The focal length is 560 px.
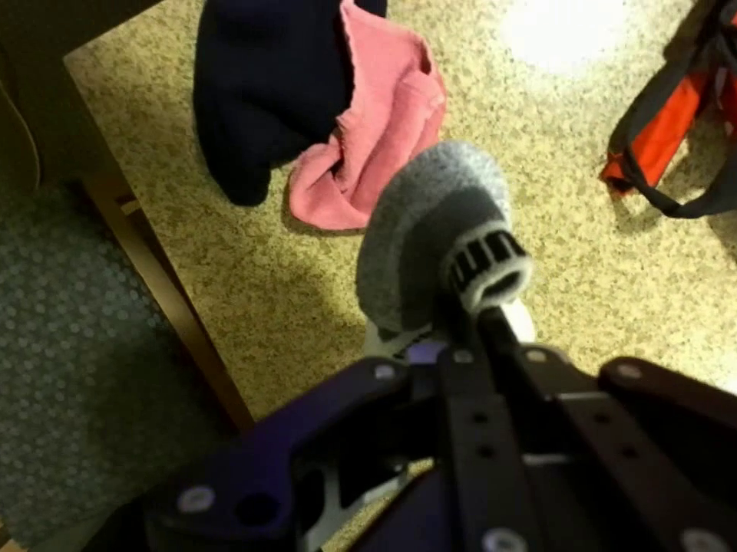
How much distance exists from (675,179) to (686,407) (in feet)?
1.472

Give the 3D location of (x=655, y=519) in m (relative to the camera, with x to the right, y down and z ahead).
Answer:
(0.037, 0.032, 0.073)

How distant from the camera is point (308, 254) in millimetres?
537

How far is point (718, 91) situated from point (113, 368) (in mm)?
778

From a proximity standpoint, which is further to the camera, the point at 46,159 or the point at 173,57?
the point at 46,159

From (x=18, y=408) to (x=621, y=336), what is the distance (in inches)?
32.08

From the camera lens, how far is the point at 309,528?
0.101 meters

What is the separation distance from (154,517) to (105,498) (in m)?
0.896

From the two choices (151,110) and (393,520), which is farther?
(151,110)

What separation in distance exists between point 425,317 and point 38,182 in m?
1.605

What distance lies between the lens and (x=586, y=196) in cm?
50.1

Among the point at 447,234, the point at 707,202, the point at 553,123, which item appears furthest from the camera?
the point at 553,123

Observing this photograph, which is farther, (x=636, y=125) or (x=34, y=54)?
(x=34, y=54)

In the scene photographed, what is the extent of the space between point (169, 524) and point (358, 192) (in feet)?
1.341

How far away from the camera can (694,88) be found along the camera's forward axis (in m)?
0.452

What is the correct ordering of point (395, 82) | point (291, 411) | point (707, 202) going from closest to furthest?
point (291, 411) < point (707, 202) < point (395, 82)

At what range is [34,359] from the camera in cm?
80.0

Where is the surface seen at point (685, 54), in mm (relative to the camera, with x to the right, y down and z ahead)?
(248, -174, 441)

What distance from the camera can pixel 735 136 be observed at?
1.490 feet

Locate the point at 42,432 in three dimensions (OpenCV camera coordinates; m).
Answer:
(-0.478, 0.231, 0.825)

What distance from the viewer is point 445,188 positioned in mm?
158

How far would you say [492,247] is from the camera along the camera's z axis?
0.148 metres

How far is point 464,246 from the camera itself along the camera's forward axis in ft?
0.501
